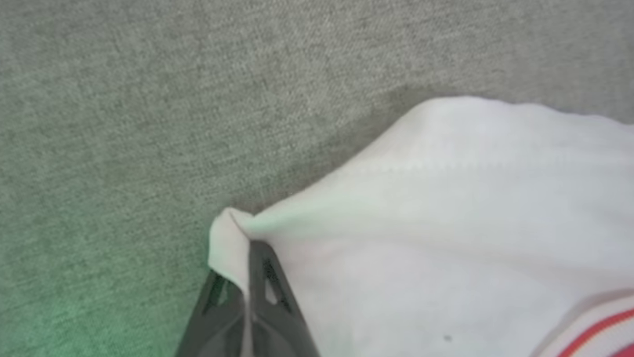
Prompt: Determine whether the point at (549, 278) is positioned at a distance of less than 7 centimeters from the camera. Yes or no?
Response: no

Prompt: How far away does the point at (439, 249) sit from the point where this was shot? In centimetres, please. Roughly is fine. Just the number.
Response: 12

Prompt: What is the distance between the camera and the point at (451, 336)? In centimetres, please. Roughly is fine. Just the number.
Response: 11

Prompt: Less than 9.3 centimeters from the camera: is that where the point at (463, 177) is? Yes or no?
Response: no

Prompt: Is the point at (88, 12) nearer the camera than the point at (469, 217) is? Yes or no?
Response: yes

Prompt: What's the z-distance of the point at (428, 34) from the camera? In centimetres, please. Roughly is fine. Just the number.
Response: 12

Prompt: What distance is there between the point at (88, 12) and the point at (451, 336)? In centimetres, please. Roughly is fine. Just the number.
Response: 13

